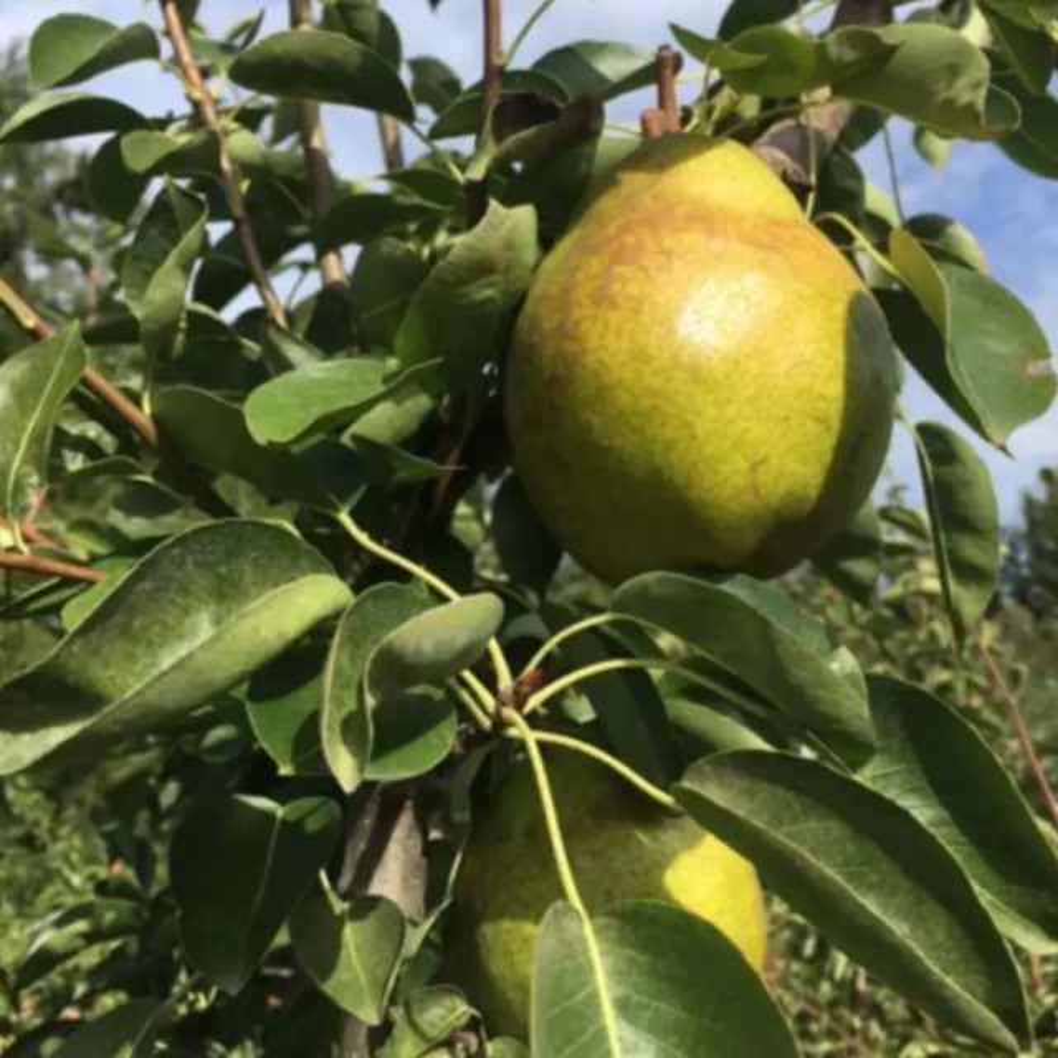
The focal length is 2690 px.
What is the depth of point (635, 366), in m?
0.552
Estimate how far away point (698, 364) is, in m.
0.550
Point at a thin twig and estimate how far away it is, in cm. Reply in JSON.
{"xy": [665, 98], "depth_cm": 62.8}
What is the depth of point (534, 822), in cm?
58.5
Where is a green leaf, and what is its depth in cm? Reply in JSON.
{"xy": [865, 883], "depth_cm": 50.1}
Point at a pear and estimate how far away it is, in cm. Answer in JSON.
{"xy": [696, 372], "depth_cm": 54.9}
